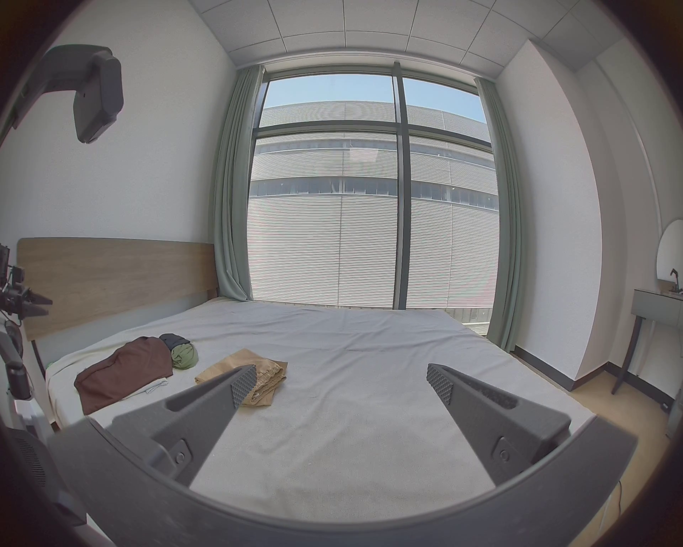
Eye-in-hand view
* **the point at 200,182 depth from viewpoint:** 1.227 metres
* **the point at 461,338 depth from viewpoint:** 0.856 metres
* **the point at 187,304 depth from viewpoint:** 1.117 metres
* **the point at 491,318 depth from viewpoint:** 1.316 metres
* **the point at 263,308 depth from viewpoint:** 1.297 metres
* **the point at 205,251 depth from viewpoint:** 1.328 metres
